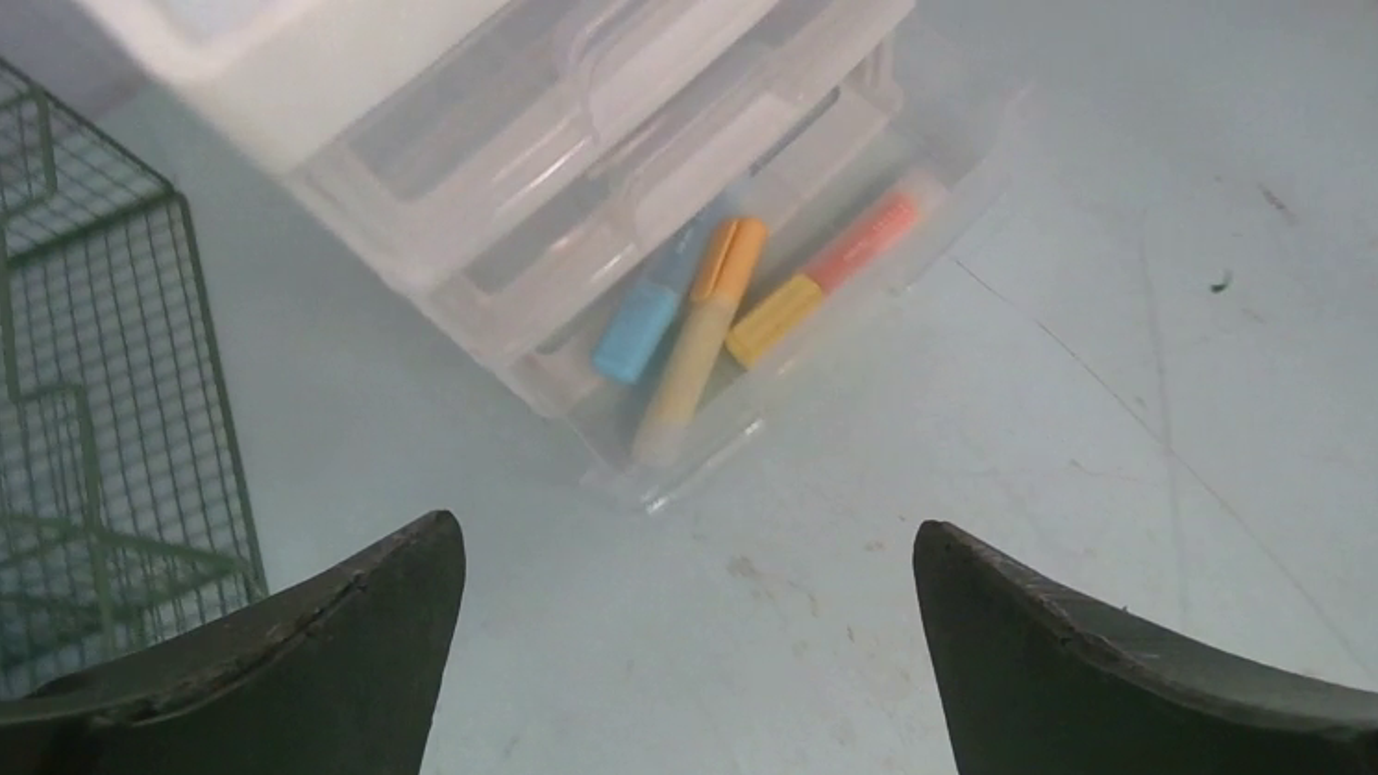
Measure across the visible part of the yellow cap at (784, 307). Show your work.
Physical span ≈ 4.7 cm
Opposite edges: (732, 355), (813, 282)
Span in the image = √((813 - 732)² + (355 - 282)²) = 109 px
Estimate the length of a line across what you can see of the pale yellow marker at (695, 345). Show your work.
Physical span ≈ 11.7 cm
Opposite edges: (648, 464), (747, 219)
Span in the image = √((747 - 648)² + (464 - 219)²) = 264 px
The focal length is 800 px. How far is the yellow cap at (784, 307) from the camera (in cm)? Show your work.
Depth = focal length × physical span / span in the image = 800 × 4.7 / 109 = 34.5 cm
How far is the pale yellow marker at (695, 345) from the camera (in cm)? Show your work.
Depth = focal length × physical span / span in the image = 800 × 11.7 / 264 = 35.5 cm
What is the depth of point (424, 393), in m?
0.39
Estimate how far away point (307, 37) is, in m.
0.16
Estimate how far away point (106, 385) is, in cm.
41.7
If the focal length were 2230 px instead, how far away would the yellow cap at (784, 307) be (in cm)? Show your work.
Depth = focal length × physical span / span in the image = 2230 × 4.7 / 109 = 96.2 cm
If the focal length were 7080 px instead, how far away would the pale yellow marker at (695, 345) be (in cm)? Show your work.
Depth = focal length × physical span / span in the image = 7080 × 11.7 / 264 = 313.8 cm
